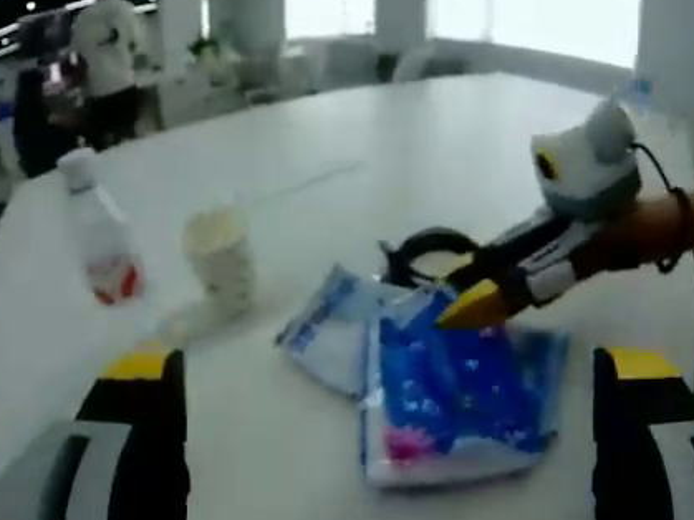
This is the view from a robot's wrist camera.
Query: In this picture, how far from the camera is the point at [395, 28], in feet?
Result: 8.6 feet
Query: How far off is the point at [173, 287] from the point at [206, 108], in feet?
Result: 9.5 feet
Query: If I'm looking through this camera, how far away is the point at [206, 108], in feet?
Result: 8.9 feet
